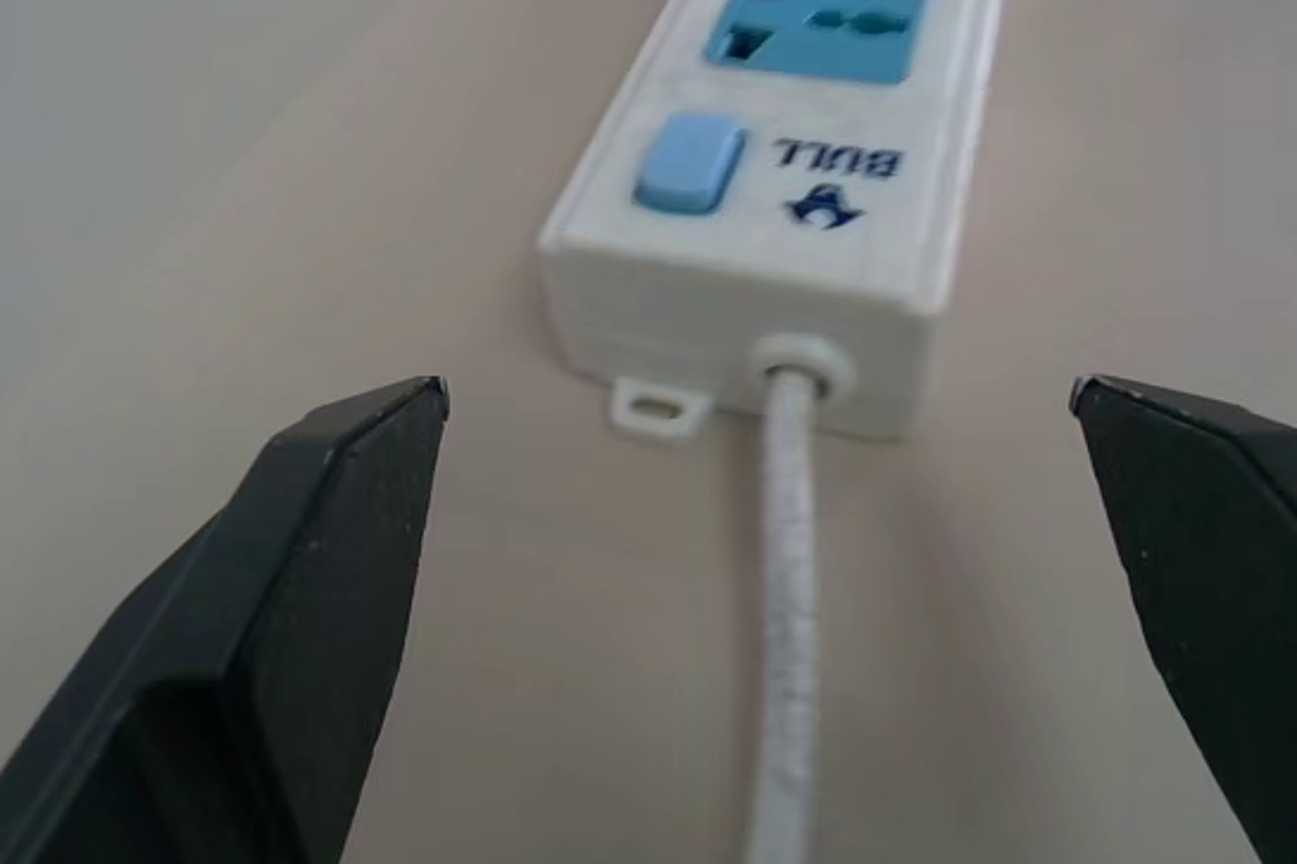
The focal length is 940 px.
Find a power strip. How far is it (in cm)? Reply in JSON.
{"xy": [755, 217], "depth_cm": 12.5}
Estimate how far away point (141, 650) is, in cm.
5.9
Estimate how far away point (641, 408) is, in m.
0.147
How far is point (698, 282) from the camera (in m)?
0.125
